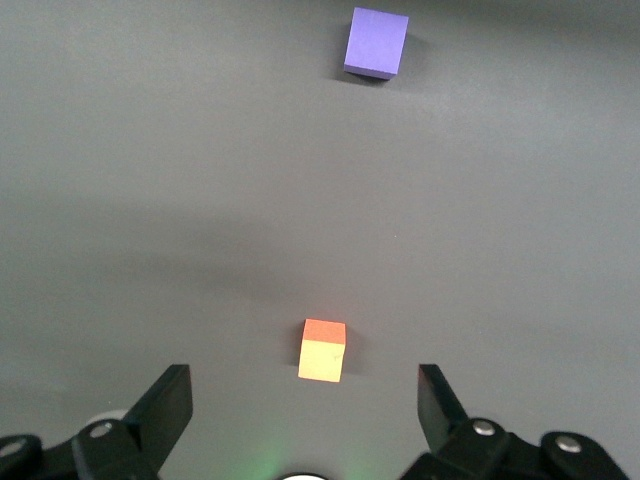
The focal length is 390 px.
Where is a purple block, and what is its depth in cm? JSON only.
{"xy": [377, 42], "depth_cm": 42.9}
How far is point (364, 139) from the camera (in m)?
0.513
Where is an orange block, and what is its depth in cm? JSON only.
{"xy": [322, 350], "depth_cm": 53.8}
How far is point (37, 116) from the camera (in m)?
0.523
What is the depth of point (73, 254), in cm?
57.6
